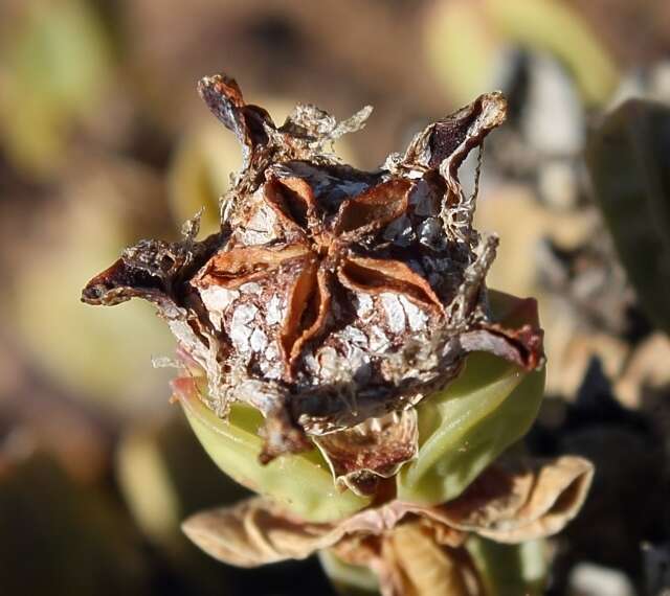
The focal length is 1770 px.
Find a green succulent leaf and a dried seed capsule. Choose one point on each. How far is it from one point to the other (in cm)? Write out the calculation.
Green succulent leaf: pixel (470, 421), depth ≈ 5.5 cm
Dried seed capsule: pixel (331, 282), depth ≈ 5.3 cm
Difference in the image plane ≈ 0.6 cm
Depth difference = 5.5 - 5.3 = 0.2 cm
Total distance = √(difference in the image plane² + depth difference²) = √(0.6² + 0.2²) = 0.6 cm
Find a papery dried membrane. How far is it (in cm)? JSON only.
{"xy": [450, 522], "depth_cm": 5.8}
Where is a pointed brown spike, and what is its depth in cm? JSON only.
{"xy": [458, 133], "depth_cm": 5.5}
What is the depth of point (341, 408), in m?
0.052
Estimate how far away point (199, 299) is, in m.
0.054
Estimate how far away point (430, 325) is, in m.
0.053
